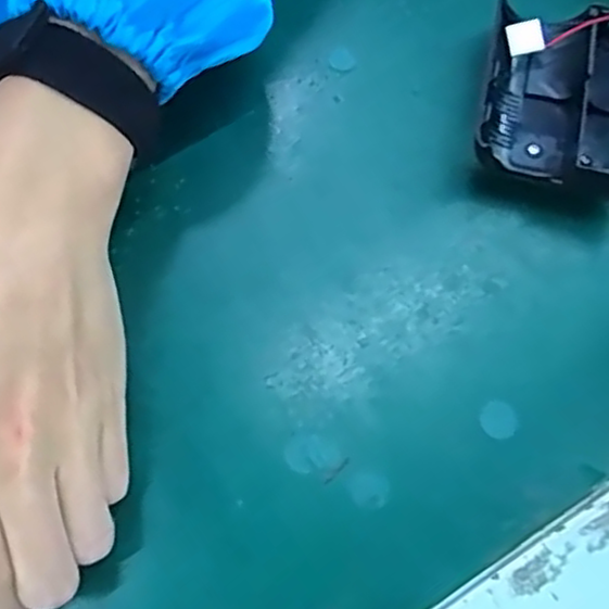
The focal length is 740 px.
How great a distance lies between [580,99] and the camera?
286 mm

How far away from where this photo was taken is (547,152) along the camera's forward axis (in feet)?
0.942

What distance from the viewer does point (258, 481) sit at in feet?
0.862

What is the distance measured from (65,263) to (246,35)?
0.342 ft

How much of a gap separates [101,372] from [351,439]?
91 mm

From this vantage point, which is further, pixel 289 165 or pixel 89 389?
pixel 289 165

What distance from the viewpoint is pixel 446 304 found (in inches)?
11.06

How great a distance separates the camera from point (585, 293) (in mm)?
288

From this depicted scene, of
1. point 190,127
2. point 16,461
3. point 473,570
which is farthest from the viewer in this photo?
point 190,127

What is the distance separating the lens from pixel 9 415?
0.205m

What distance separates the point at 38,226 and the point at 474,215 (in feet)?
0.547

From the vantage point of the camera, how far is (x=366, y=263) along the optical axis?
11.22 inches

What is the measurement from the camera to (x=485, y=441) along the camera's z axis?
268 mm

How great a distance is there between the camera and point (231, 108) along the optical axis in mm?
300

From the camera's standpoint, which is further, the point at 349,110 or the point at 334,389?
the point at 349,110

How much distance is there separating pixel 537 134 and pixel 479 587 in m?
0.164

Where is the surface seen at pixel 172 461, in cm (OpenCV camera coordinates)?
(-4.8, 5.5, 26.4)

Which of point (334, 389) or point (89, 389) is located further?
point (334, 389)

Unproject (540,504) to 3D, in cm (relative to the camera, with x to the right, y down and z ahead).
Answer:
(7.6, 6.4, 26.1)

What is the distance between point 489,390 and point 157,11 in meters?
0.173

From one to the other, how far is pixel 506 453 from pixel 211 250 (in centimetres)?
12.7

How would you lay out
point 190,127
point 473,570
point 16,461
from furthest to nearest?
1. point 190,127
2. point 473,570
3. point 16,461

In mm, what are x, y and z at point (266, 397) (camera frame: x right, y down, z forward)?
(-15, 33, 270)
